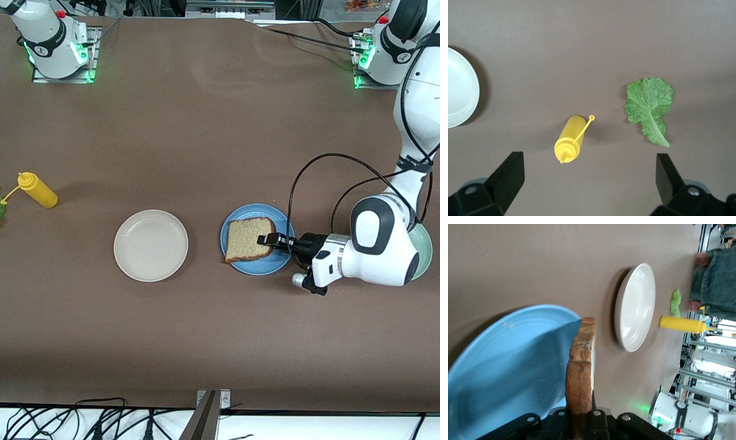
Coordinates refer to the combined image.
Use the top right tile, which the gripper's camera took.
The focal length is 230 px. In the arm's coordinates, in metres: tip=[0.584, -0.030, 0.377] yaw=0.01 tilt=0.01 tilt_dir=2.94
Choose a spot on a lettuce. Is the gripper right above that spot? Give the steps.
Lettuce: at (648, 104)
Spot straight below the gripper: (602, 83)
Error right in the image ≈ 0.109 m
Error up in the image ≈ -0.049 m
Image right, in the arm's axes = (cos(yaw), sin(yaw)) = (cos(0.01), sin(0.01)) = (1.000, 0.010)
Image up, in the arm's axes = (-sin(yaw), cos(yaw)) = (-0.010, 1.000)
Move = error right × image right + error up × image up = 0.109 × (1.000, 0.010) + (-0.049) × (-0.010, 1.000) = (0.109, -0.048) m
Goal = tip + move = (0.584, -0.030) + (0.109, -0.048) = (0.693, -0.078) m
Distance to move = √(0.109² + (-0.048)²) = 0.119 m
Lined up (within 0.02 m)? 0.119 ≥ 0.02, so no
